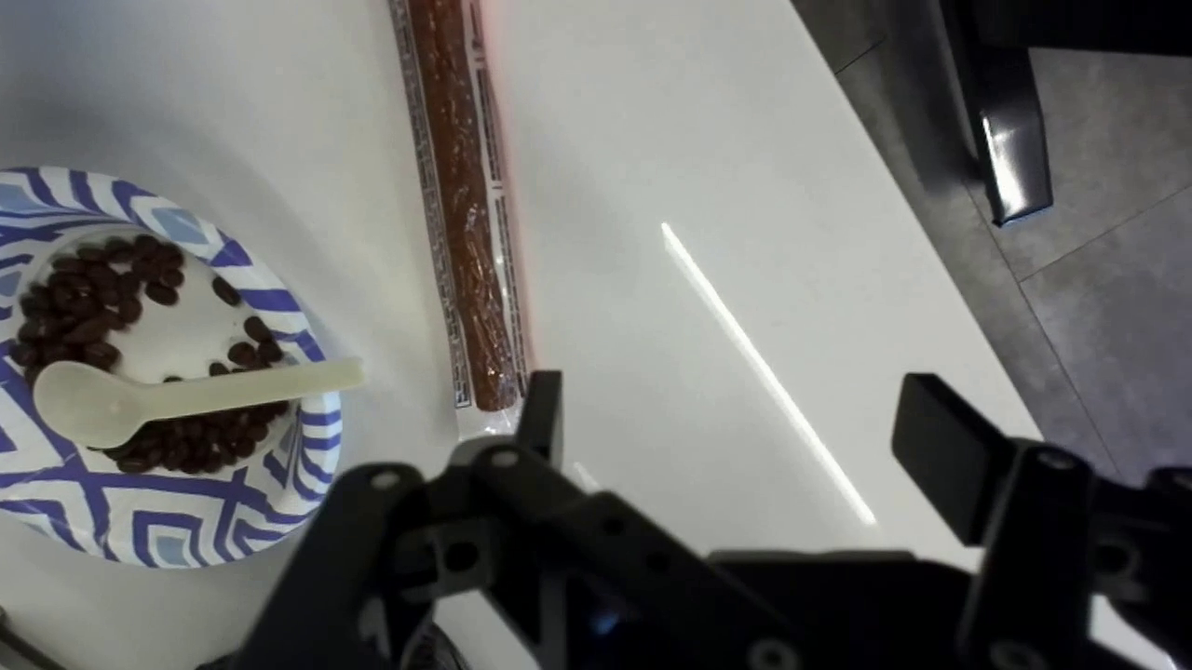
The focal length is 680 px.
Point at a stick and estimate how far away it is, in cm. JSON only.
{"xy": [466, 206], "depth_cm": 22.0}
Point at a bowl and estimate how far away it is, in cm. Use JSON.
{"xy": [181, 334], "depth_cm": 25.4}
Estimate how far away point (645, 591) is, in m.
0.080
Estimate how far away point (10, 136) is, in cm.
23.0
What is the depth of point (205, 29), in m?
0.213
